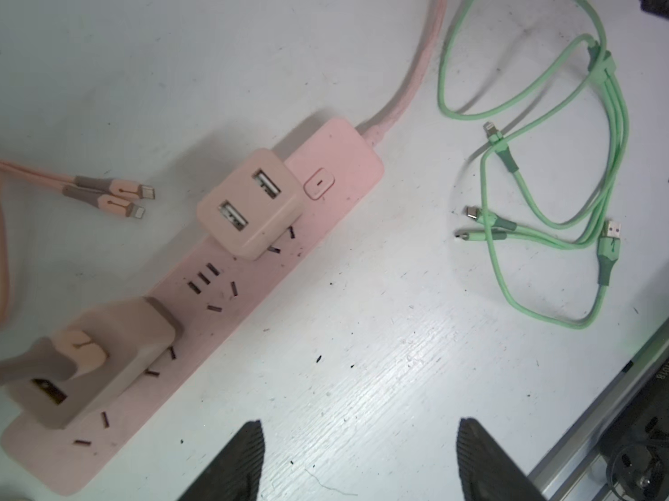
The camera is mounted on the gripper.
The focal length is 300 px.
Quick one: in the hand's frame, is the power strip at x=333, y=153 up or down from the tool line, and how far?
The gripper should go 6.3 cm up.
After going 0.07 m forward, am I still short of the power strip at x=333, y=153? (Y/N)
Y.
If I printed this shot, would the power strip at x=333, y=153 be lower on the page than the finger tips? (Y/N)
N.
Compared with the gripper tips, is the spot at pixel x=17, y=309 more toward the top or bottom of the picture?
The spot at pixel x=17, y=309 is closer to the top edge than the gripper tips.
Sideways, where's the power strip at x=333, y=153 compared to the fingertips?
Best guess: 1.8 cm left.
